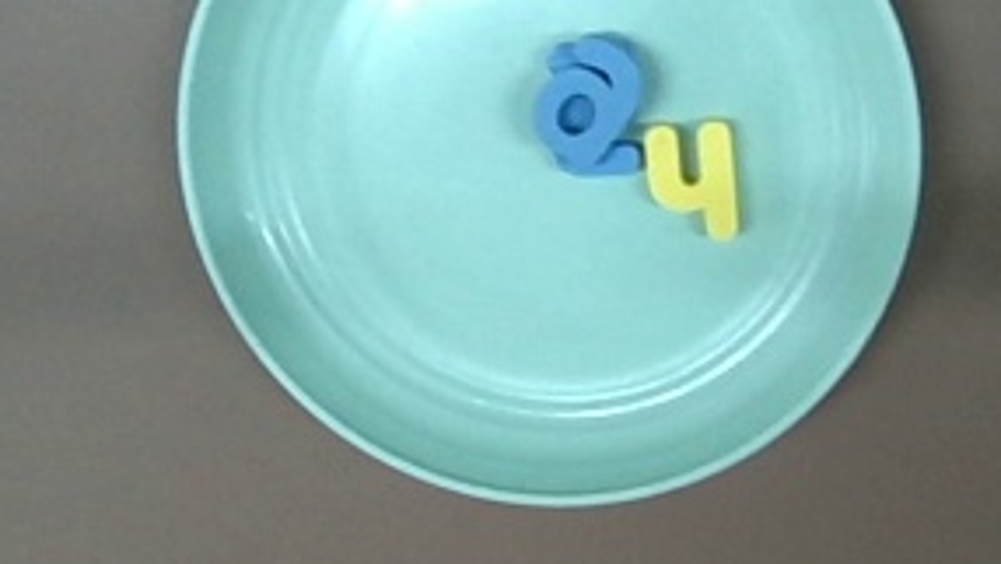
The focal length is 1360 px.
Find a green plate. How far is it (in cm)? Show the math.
Position in the image: (523, 331)
Edge pixels: (180, 138), (918, 138)
Apparent span = 918 − 180 = 738 px
Physical span ≈ 19.8 cm
Depth = focal length × physical span / apparent span = 1360 × 19.8 / 738 = 36.5 cm
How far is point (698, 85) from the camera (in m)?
0.370
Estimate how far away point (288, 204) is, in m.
0.387
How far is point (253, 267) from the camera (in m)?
0.383
